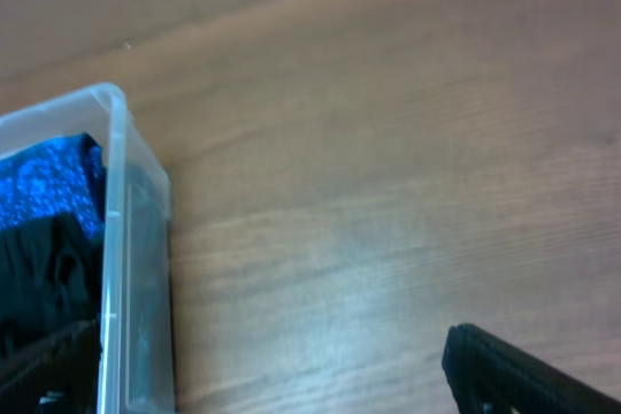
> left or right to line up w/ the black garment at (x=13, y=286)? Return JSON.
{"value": "left"}
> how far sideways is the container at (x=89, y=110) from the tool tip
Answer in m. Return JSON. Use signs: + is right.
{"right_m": -0.189}
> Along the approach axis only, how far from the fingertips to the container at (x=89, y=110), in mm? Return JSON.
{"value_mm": 313}
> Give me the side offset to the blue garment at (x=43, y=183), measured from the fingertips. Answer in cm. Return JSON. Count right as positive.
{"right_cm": -21.1}
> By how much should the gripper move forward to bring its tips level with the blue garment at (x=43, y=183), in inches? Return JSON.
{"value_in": 9.6}
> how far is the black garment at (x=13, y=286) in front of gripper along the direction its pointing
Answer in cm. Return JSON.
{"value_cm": 16.9}
